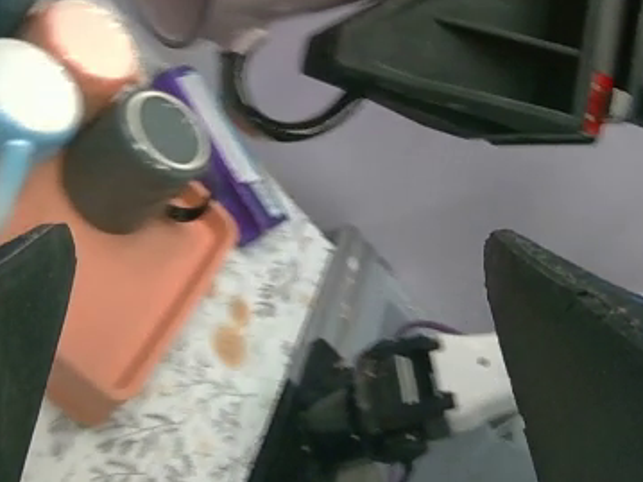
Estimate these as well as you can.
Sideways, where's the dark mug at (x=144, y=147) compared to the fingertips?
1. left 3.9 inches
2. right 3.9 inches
1.
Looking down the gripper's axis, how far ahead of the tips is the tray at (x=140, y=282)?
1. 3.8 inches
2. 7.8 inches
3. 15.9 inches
2.
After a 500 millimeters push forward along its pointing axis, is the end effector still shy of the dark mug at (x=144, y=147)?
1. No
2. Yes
1.
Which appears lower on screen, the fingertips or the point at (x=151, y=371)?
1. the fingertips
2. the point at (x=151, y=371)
2.
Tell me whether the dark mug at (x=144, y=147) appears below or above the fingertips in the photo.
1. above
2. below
1.
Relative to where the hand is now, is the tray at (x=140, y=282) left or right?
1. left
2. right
1.
